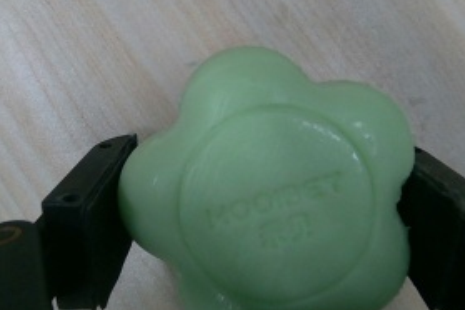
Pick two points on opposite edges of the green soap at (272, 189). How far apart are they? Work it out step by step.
Real span ≈ 5.6 cm
Opposite edges: (120, 189), (399, 189)
Apparent span = 399 − 120 = 279 px
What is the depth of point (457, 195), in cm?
6.8
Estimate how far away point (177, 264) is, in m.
0.071
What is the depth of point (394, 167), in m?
0.071
